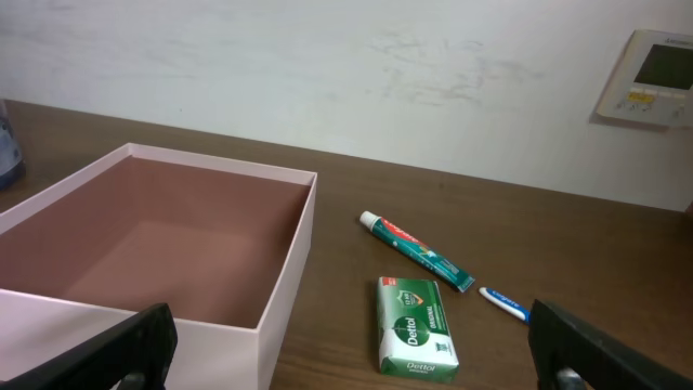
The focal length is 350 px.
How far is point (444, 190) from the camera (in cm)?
56.2
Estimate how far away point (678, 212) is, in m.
0.609
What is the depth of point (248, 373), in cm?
19.2
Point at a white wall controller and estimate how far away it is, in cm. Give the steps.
Pixel: (648, 93)
Opposite edges: (644, 121), (656, 31)
Size in pixels = √((656 - 644)² + (121 - 31)²) = 91 px
Physical size ≈ 12.8 cm
Distance from the camera = focal length · physical size / size in pixels = 350 · 12.8 / 91 = 49.2 cm
